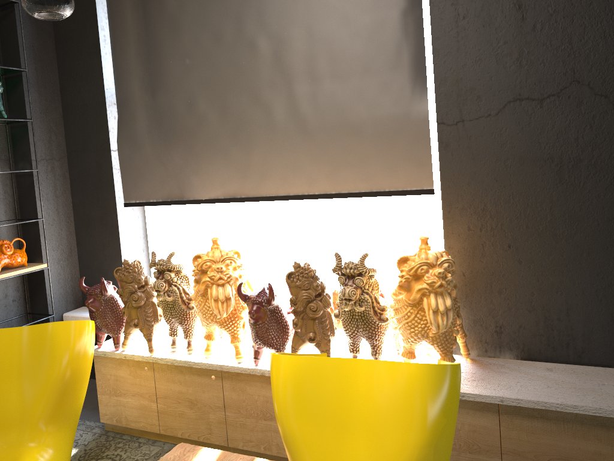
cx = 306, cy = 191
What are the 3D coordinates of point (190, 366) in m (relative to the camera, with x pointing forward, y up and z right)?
(2.79, -0.92, -0.61)

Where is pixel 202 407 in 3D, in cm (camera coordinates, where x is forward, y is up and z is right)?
(283, -115, -56)

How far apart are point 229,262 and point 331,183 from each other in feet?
2.56

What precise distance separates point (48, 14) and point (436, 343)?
24901 millimetres

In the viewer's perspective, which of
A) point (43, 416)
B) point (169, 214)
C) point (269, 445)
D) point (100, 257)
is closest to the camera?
point (43, 416)

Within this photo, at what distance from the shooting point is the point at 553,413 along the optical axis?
6.87 ft

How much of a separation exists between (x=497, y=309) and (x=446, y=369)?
1.01 m

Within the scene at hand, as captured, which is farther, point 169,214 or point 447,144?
point 169,214

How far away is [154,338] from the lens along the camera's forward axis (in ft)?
10.6

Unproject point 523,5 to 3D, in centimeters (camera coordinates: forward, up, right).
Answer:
(236, 83, 97)

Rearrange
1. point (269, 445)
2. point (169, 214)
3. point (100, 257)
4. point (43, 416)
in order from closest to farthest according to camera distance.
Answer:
point (43, 416)
point (269, 445)
point (100, 257)
point (169, 214)

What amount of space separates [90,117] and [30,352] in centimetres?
189

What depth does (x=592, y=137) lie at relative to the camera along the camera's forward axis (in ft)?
7.53

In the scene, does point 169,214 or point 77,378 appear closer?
point 77,378

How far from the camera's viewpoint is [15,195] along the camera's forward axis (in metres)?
3.73

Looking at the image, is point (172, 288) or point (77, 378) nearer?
point (77, 378)

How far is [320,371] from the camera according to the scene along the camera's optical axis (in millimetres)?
1766

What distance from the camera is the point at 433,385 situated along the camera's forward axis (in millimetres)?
1611

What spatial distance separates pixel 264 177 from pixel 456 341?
4.94ft

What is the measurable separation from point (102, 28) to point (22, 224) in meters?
1.50

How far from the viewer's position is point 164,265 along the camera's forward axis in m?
2.80

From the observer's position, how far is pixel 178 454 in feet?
7.57

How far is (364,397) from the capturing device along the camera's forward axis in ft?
5.66
